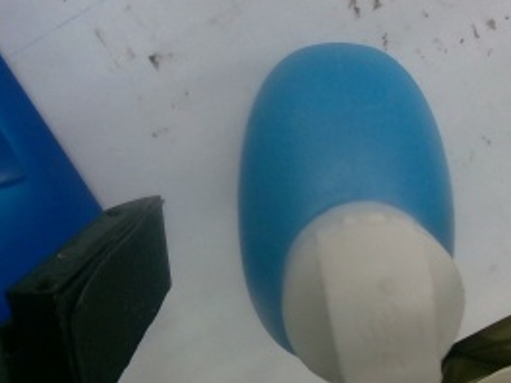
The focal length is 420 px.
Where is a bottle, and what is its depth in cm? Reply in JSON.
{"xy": [345, 200], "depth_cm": 7.8}
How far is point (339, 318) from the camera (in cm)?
6.7
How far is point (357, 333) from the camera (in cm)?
6.6
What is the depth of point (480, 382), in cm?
43.1
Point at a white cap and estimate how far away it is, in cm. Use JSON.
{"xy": [374, 293], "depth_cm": 6.6}
